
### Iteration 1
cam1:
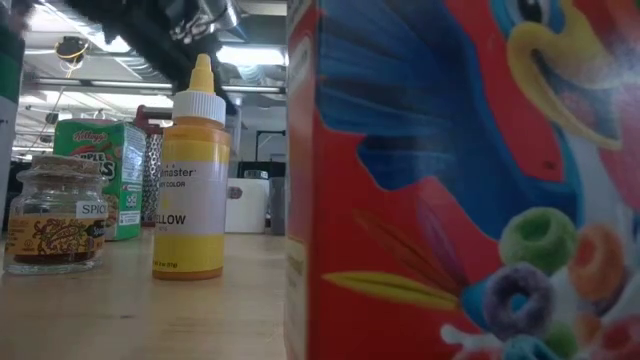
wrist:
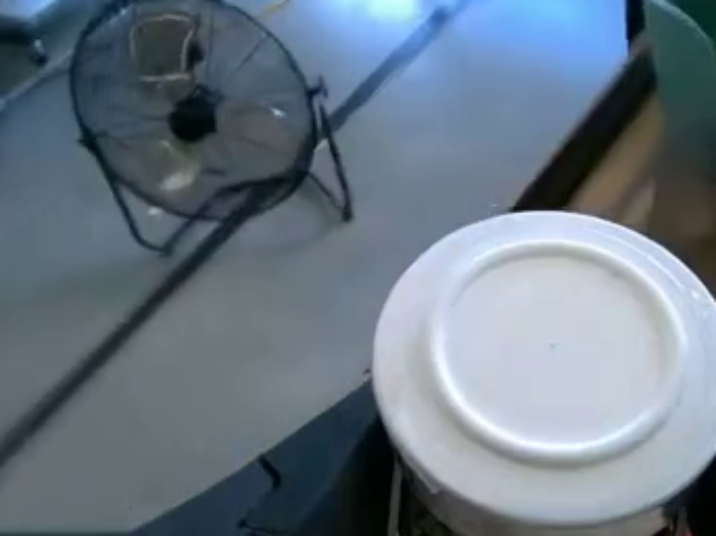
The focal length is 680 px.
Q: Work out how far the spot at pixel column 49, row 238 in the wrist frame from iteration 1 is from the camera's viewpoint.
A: around 2.11 m
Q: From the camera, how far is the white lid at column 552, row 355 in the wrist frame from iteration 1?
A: around 0.08 m

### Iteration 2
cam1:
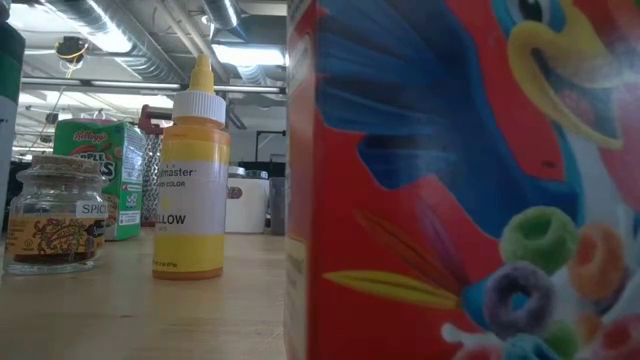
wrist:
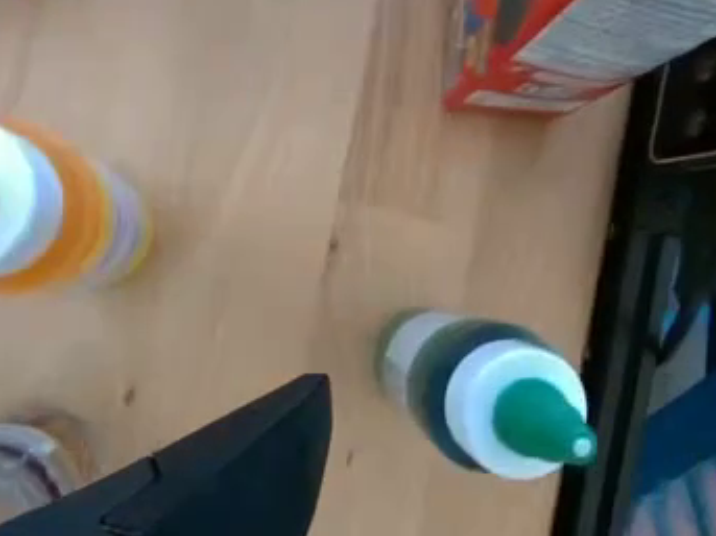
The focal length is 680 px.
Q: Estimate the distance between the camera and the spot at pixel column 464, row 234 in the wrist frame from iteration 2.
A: around 0.23 m
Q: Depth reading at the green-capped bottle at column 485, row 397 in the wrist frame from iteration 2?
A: around 0.13 m

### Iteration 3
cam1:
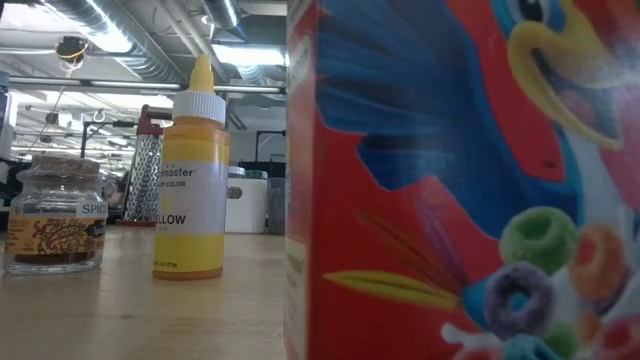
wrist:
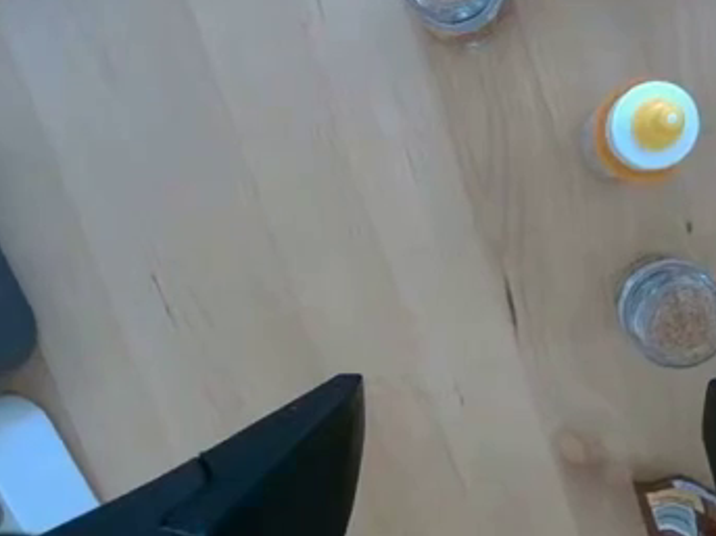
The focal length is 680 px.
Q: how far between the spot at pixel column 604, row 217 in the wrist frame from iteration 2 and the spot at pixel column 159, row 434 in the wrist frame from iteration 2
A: around 0.17 m
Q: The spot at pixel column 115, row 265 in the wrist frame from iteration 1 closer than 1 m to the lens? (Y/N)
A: N
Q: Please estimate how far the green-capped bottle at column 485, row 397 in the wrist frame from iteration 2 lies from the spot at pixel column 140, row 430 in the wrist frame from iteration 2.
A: around 0.12 m
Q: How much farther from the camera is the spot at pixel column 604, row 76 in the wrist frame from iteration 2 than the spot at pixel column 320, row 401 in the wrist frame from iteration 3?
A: 0.07 m
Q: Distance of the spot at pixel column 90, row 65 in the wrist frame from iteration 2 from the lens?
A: around 0.22 m
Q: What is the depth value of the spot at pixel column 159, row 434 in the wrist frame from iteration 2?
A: around 0.22 m
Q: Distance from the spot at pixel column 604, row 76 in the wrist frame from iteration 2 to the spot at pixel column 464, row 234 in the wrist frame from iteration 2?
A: around 0.08 m
